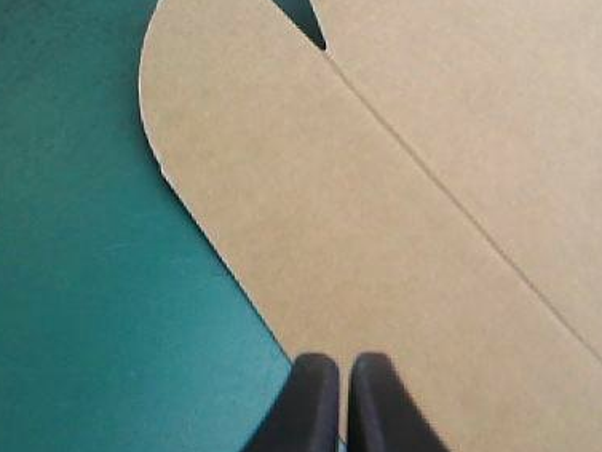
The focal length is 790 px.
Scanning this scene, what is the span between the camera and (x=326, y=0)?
1.289 ft

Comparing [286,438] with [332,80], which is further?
[332,80]

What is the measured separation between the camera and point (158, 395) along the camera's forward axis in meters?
0.331

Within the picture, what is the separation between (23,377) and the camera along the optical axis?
0.335 m

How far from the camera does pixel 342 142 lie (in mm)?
361

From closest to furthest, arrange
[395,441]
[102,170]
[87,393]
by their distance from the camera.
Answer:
[395,441] < [87,393] < [102,170]

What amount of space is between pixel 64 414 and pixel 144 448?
0.118 ft

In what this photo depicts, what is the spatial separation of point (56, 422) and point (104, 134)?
0.479 ft

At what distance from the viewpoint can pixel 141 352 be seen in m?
0.341

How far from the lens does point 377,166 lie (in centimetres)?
35.0

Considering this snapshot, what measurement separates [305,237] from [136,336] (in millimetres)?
84

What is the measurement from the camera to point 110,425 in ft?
1.065

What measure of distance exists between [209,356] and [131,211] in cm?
8.4

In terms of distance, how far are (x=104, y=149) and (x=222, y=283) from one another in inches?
3.84

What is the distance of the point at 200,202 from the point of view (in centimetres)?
37.8

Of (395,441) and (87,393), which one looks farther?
(87,393)

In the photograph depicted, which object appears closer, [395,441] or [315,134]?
[395,441]

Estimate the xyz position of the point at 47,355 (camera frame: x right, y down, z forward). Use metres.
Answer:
(-0.107, 0.054, 0.340)

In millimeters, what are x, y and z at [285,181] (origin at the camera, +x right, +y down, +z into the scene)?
(-7, -21, 365)

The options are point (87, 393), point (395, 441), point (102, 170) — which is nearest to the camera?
point (395, 441)

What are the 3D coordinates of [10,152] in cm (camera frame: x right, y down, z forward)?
(-14.3, -3.6, 39.5)

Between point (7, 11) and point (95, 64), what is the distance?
0.216 ft

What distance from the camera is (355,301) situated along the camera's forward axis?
33.6 cm
